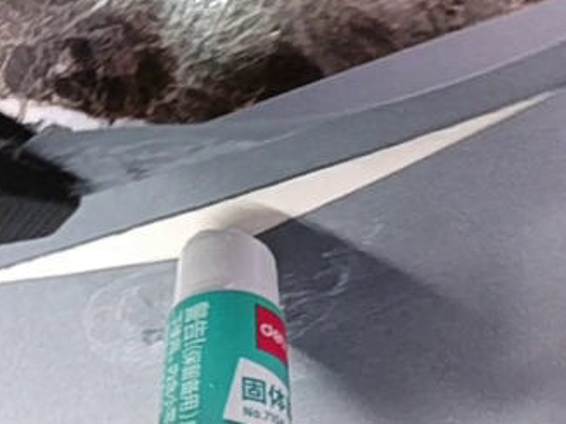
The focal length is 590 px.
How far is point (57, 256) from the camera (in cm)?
14.7
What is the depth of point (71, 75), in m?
0.145
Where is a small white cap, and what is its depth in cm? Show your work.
Pixel: (220, 258)
Edges: (177, 266), (276, 268)
Apparent size = sqrt((276 - 177)**2 + (268 - 266)**2) = 99 px
Physical size ~ 2.0 cm
Distance = focal length * physical size / apparent size = 590 * 2.0 / 99 = 11.9 cm
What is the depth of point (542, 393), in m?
0.111
